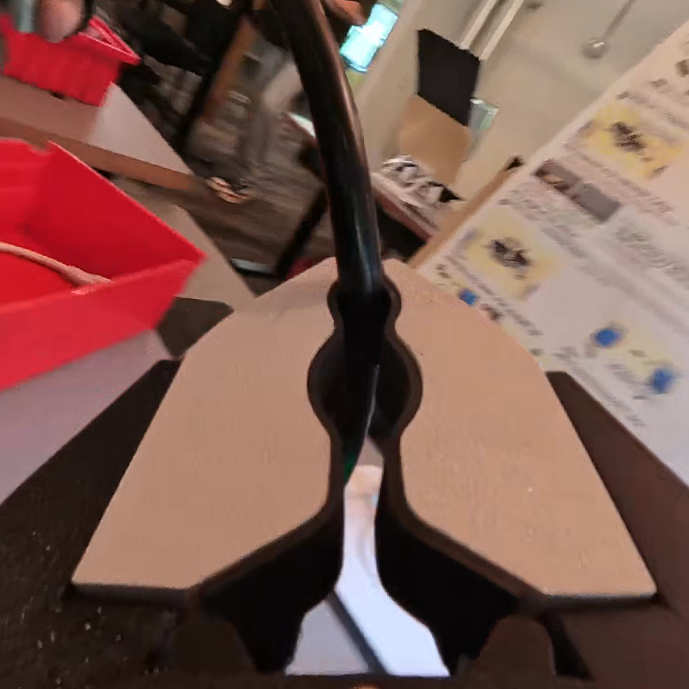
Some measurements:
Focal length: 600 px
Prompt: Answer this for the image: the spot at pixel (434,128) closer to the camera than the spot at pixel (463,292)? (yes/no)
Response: No

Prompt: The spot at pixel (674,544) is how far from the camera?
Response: About 68 millimeters

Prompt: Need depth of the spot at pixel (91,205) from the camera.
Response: About 632 millimeters

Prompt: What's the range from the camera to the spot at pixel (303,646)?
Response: About 438 millimeters

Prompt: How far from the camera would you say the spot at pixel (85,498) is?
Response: About 76 millimeters

